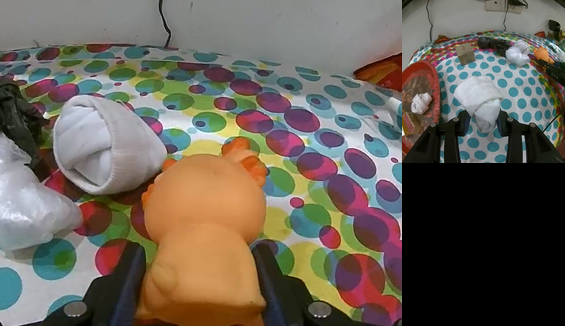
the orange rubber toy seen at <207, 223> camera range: 106 mm.
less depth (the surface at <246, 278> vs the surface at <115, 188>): The surface at <246, 278>.
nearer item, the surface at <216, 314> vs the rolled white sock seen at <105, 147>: The surface at <216, 314>.
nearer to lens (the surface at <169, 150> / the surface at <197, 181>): The surface at <197, 181>.
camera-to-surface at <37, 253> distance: 139 mm.
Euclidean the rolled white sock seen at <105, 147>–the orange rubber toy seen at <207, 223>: 70 mm.
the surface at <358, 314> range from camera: 124 mm.
